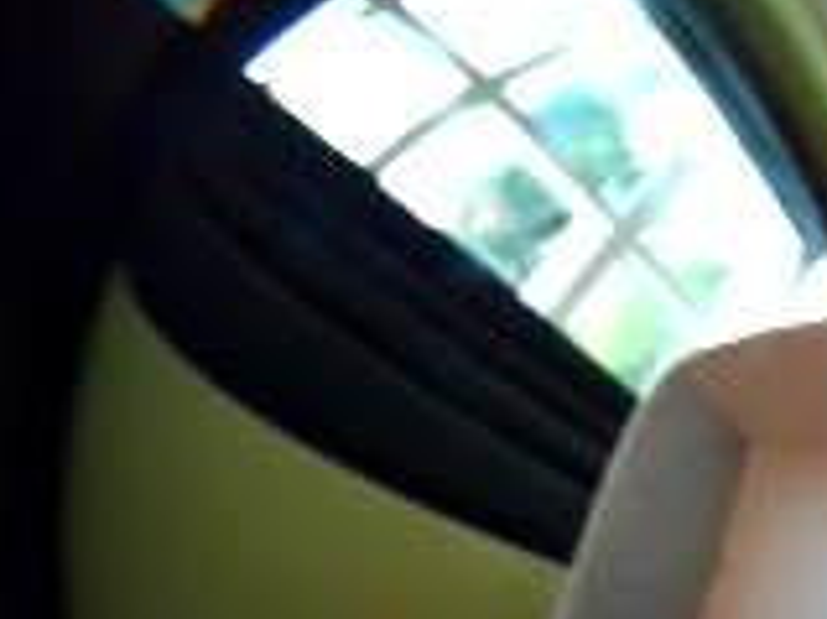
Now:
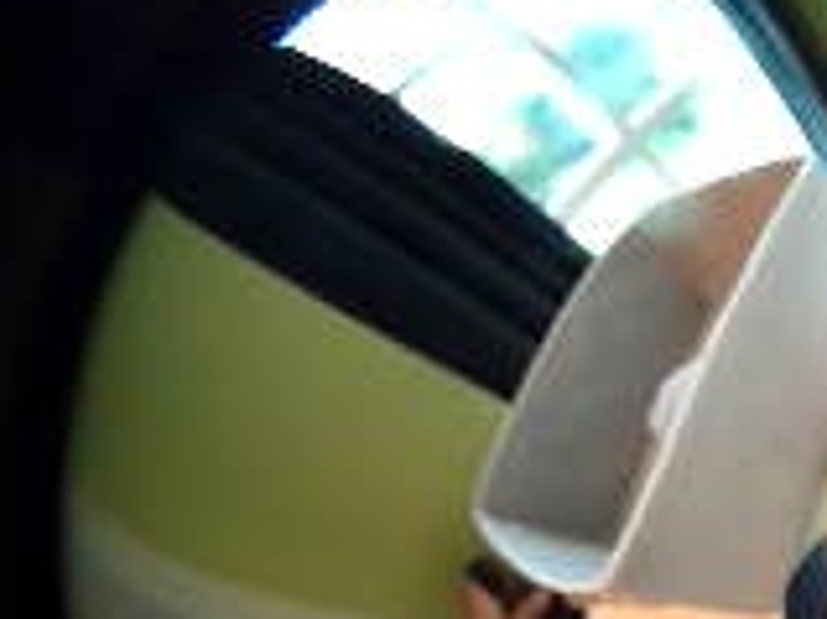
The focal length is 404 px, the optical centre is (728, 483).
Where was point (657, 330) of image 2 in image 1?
[703, 477]
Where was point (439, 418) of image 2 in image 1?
[468, 578]
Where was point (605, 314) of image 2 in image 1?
[656, 466]
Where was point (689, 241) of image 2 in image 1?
[735, 383]
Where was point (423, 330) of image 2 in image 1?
[432, 464]
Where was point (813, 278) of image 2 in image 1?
out of view
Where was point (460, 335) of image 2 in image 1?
[472, 468]
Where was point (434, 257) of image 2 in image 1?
[438, 380]
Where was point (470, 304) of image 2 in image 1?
[482, 433]
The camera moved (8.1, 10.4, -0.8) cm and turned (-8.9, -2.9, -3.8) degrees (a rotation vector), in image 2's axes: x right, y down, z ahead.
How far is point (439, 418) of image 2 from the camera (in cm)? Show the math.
Same point in image 1: (468, 578)
Lens distortion: too large to triangulate
Depth ≈ 42.1 cm
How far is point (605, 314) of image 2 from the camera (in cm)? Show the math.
Same point in image 1: (656, 466)
Lens distortion: too large to triangulate
Depth ≈ 40.8 cm
